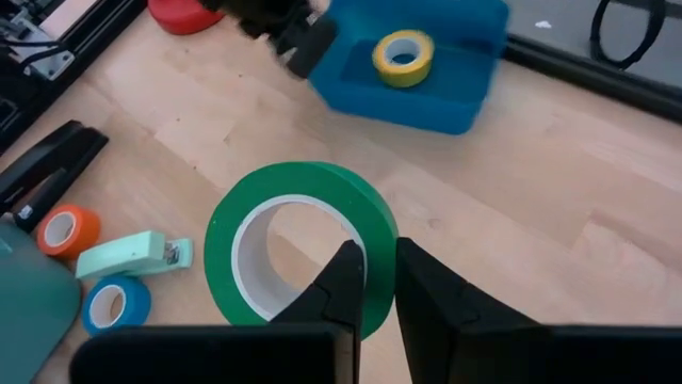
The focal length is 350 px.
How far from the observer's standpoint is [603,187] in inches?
12.36

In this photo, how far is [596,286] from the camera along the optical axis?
288 millimetres

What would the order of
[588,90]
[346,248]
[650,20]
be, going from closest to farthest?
[346,248] → [588,90] → [650,20]

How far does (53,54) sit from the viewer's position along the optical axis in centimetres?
52.7

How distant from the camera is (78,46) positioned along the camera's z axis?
0.540 metres

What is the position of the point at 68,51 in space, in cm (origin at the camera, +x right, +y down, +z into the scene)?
(-42.5, -22.2, 53.0)

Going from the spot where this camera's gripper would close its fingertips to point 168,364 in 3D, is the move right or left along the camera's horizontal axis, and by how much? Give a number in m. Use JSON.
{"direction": "left", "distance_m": 0.029}

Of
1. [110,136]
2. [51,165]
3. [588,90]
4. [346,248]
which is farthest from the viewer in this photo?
[110,136]

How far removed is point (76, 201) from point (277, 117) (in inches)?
11.45

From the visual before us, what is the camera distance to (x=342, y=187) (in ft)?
0.340

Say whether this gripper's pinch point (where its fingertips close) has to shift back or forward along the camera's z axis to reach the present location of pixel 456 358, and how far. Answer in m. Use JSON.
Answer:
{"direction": "back", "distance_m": 0.049}

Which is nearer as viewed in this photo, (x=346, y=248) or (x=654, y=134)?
(x=346, y=248)

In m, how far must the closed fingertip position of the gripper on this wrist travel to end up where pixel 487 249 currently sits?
0.243

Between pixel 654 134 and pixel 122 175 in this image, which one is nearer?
pixel 654 134

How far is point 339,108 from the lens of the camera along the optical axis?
0.395 m

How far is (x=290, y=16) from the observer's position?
0.965 ft

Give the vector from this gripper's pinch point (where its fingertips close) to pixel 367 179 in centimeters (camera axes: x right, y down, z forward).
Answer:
(1.5, -3.5, 26.0)

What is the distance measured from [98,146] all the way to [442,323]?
0.545m

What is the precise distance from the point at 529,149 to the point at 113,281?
0.451 meters

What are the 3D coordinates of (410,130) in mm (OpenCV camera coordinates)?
(74, -70, 378)

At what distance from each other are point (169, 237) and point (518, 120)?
15.90 inches

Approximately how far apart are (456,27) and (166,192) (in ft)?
1.275

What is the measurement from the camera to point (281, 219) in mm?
374

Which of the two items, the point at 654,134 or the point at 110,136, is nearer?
the point at 654,134

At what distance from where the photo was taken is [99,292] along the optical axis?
14.34 inches

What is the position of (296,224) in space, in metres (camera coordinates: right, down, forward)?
(-0.049, 0.031, 0.368)

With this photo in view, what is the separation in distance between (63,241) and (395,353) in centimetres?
39.4
